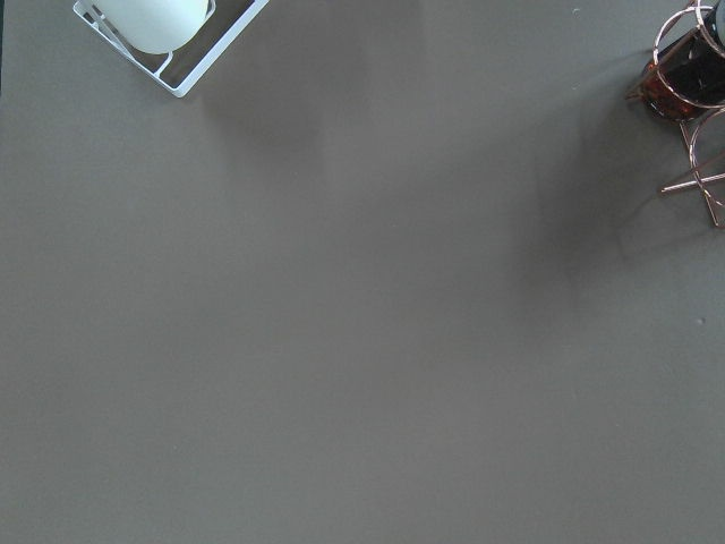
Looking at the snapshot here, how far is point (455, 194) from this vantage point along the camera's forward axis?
17.93 inches

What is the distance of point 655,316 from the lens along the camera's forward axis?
436 mm

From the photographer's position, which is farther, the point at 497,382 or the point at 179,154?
the point at 179,154

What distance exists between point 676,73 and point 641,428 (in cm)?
28.2

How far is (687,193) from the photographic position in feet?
1.48

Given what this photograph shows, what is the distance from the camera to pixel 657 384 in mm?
428

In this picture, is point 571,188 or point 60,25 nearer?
point 571,188

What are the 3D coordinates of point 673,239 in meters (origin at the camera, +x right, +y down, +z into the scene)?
(0.263, -0.030, 0.446)

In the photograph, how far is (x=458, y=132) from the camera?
0.46 m

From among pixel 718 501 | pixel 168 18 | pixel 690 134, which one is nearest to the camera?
pixel 168 18

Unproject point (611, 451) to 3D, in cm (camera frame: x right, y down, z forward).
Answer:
(19.9, 14.1, 42.1)

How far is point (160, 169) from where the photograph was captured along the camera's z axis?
1.523 feet

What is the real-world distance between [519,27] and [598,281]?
23.9 cm

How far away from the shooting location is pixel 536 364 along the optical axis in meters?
0.43

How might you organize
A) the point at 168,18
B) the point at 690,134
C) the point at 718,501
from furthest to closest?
1. the point at 690,134
2. the point at 718,501
3. the point at 168,18

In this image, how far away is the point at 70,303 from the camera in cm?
44.8

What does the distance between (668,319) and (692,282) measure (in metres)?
0.04

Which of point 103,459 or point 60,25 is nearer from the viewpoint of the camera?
point 103,459

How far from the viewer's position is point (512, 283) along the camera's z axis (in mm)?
443

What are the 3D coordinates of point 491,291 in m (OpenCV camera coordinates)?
(0.107, 0.014, 0.442)

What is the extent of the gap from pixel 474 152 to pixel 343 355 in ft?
0.68

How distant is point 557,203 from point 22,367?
0.47 metres

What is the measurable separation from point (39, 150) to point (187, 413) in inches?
10.63
